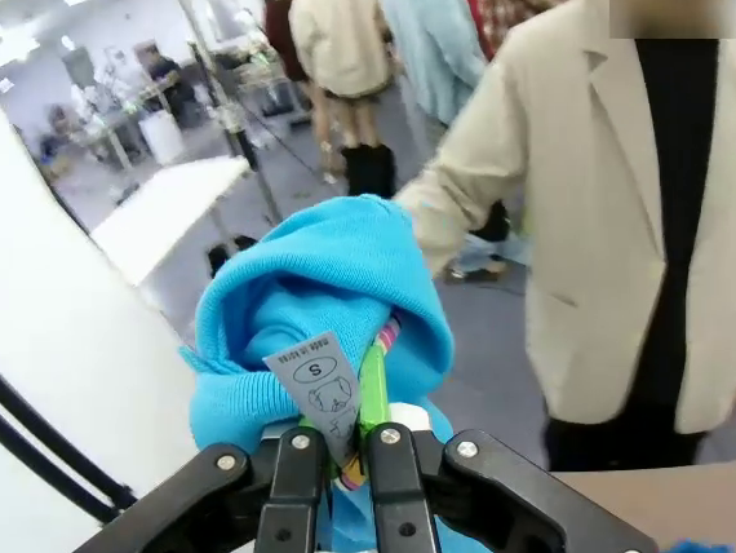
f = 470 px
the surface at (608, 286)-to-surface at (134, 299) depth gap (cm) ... 70.9
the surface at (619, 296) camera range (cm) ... 48.5
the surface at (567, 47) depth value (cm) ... 39.3
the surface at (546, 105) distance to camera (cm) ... 43.3
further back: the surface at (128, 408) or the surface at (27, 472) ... surface at (128, 408)
